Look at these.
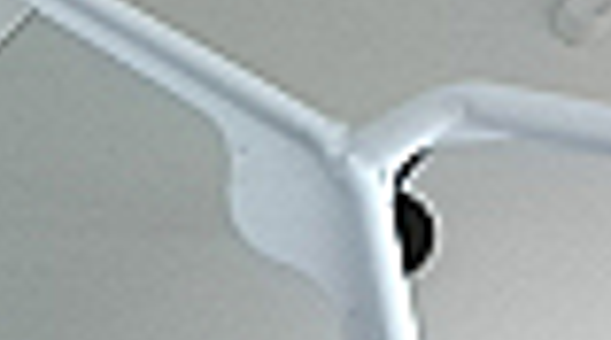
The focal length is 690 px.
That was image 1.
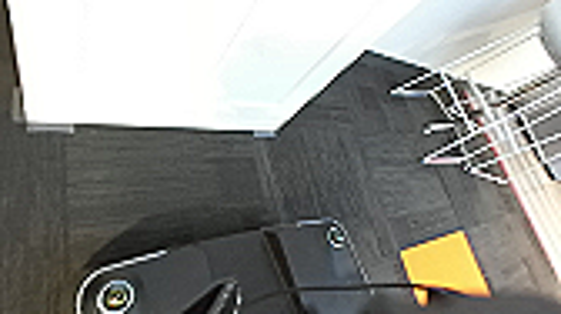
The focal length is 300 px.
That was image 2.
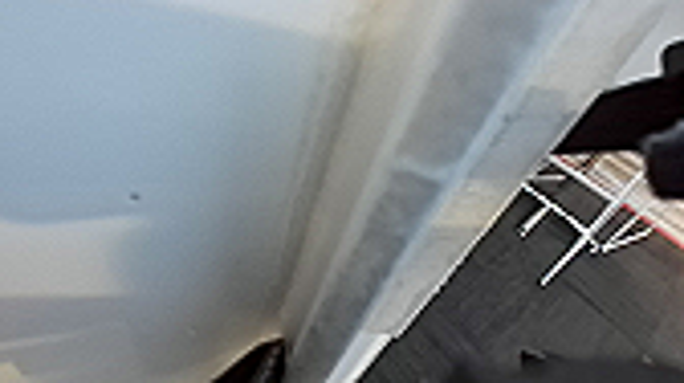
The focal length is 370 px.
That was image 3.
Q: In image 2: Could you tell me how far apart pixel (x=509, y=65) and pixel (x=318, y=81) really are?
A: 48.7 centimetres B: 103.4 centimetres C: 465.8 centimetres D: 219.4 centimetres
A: D
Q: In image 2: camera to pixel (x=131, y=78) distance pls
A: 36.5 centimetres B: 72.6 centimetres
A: B
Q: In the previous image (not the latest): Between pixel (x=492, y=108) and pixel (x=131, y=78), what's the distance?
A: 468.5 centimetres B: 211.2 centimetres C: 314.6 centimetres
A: B
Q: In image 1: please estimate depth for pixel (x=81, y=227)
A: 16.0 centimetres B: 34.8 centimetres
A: B
